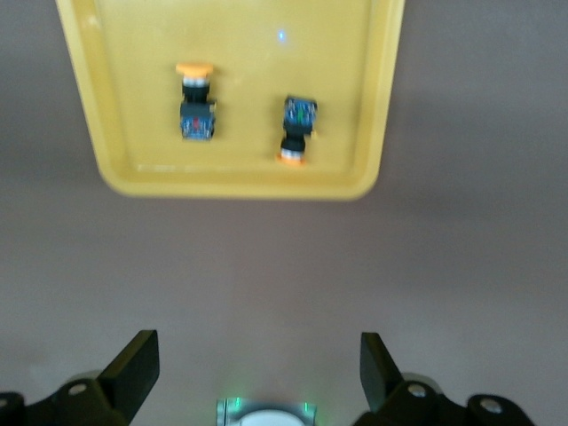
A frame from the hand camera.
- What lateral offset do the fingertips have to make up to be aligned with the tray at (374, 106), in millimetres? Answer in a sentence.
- Measured left/right from the fingertips, the tray at (374, 106) sits 111 millimetres to the right.
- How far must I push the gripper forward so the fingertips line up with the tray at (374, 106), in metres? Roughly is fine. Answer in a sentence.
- Measured along the approach axis, the fingertips are short of the tray at (374, 106) by 0.24 metres.
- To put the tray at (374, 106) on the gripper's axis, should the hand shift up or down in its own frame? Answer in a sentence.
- For pointing at the tray at (374, 106), the required vertical shift in the gripper frame is up.
